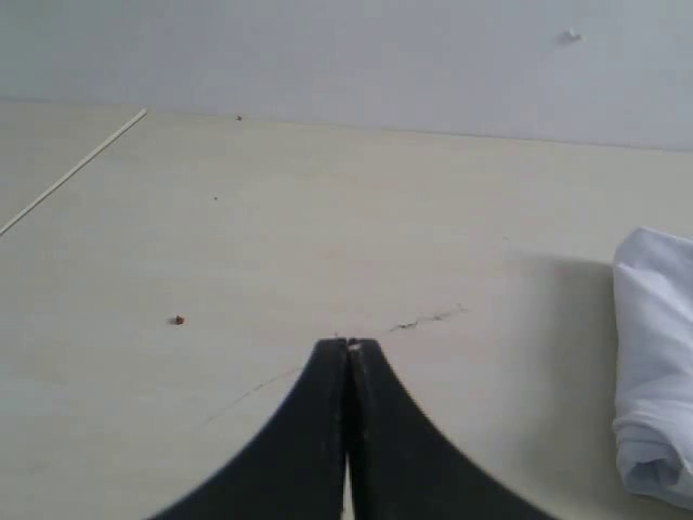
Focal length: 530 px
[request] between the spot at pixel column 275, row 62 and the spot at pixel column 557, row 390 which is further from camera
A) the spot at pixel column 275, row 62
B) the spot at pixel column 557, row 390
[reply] A
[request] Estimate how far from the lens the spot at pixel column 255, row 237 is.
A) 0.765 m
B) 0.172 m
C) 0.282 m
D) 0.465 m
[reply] D
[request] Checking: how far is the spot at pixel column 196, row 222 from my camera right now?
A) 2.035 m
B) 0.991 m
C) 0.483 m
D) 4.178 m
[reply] C
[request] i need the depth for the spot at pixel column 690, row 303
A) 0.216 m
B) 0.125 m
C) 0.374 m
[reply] C
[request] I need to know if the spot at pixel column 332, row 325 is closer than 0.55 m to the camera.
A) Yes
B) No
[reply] A
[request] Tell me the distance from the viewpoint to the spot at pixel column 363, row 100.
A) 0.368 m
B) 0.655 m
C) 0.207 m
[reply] B
